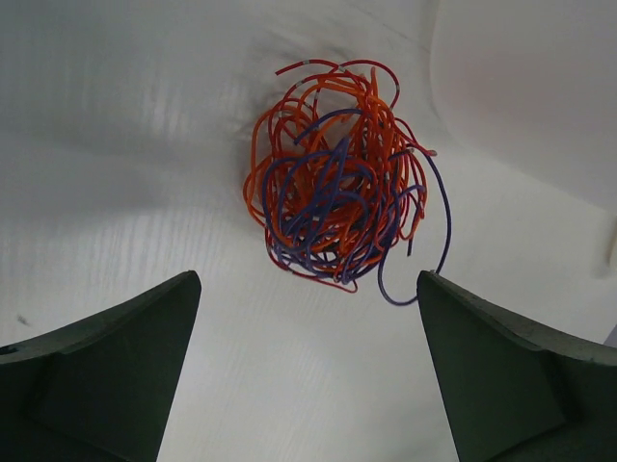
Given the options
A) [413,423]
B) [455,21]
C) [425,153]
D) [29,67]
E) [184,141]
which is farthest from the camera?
[413,423]

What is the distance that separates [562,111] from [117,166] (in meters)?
0.186

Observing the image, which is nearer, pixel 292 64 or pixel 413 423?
pixel 292 64

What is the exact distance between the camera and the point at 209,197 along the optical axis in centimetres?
18.3

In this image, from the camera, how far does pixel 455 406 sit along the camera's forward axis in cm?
10.9

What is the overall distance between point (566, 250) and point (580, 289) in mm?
113

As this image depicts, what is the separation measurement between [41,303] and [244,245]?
95 mm

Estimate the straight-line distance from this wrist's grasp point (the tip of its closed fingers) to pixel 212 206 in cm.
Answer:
6.4

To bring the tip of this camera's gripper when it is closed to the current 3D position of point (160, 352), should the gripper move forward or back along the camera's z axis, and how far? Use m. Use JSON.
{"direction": "back", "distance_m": 0.037}

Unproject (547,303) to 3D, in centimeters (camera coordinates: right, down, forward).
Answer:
(29.7, 7.2, 43.2)

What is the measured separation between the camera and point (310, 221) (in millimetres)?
168

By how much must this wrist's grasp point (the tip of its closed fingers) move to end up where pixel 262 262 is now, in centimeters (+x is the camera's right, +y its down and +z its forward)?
(-1.8, -0.6, 6.6)

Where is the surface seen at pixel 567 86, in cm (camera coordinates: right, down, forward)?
(10.7, -6.1, 14.2)

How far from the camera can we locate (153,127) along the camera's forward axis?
15.8 cm

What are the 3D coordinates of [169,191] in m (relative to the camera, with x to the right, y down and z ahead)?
(-0.058, -0.023, 0.173)

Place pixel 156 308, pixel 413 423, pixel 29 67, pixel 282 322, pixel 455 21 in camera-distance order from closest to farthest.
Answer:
1. pixel 156 308
2. pixel 29 67
3. pixel 455 21
4. pixel 282 322
5. pixel 413 423

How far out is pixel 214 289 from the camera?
20.9 cm

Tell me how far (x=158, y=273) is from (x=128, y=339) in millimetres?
100

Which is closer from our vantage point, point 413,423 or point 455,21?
point 455,21

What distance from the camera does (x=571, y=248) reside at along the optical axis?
15.67 inches

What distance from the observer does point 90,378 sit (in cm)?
7.9

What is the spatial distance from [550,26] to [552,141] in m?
0.046

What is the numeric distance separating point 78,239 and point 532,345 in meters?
0.170

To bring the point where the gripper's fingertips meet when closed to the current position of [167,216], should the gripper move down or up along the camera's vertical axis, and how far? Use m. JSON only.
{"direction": "up", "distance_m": 0.029}

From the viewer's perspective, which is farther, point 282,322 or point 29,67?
point 282,322

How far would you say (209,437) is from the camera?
0.262m

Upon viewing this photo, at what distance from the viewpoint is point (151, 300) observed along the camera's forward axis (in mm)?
112
